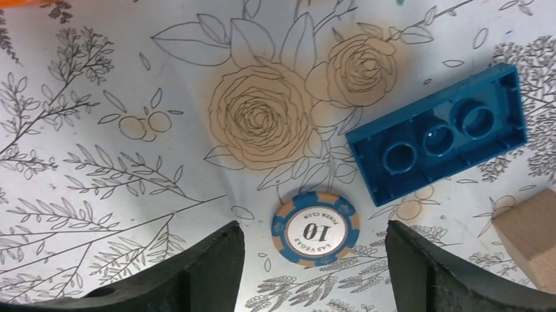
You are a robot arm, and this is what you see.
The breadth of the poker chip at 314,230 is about 40 millimeters.
